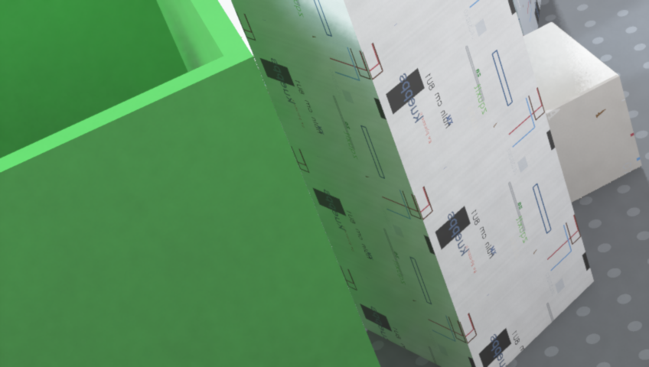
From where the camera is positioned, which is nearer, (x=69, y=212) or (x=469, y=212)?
(x=69, y=212)

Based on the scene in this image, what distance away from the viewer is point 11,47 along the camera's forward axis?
75.5 centimetres

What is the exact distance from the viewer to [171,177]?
1.549 feet

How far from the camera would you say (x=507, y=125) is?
0.61 meters

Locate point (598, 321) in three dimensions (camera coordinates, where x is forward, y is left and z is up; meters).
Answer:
(0.653, -0.111, -0.056)

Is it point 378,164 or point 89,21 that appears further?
point 89,21

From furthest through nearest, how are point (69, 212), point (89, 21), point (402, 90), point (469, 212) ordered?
point (89, 21), point (469, 212), point (402, 90), point (69, 212)

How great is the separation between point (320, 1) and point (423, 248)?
11.0 cm

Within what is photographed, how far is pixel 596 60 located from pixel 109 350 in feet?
0.98

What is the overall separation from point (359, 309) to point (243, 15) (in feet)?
0.50

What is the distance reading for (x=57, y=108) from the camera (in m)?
0.78

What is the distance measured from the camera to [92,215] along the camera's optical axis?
0.47 m

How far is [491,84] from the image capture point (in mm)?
596

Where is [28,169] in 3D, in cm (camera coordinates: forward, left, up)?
(45.6, 8.4, 0.4)

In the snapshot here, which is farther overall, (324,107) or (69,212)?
(324,107)

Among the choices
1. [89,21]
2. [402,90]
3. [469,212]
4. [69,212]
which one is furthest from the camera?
[89,21]

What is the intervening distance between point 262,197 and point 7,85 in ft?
1.02

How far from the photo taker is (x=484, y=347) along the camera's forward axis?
0.64 meters

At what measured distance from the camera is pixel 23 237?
0.47 meters

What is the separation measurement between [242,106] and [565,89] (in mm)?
262

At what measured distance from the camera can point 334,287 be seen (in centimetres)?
51.1

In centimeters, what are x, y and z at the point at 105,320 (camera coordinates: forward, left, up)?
(49.0, 6.7, -4.2)

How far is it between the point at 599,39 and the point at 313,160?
0.788ft
